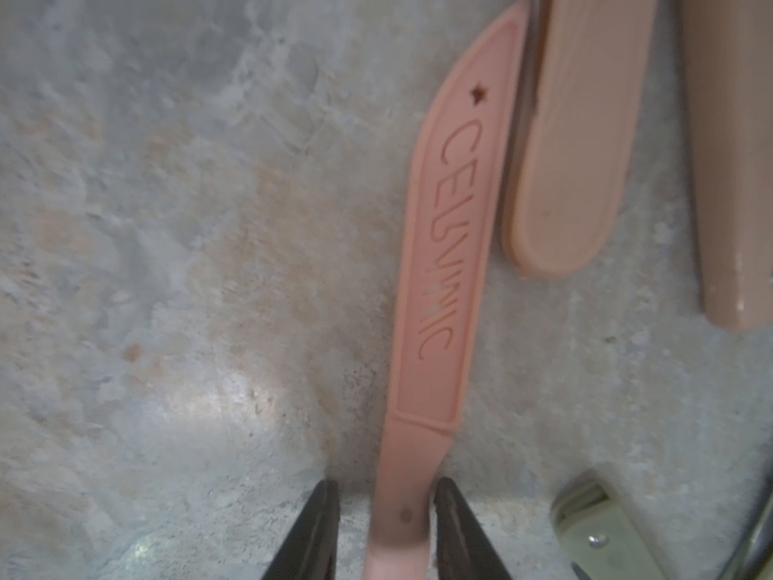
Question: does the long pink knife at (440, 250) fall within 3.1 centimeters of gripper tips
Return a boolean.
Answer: False

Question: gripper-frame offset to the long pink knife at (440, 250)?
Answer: Right: 1.2 centimeters, up: 6.5 centimeters, forward: 0.8 centimeters

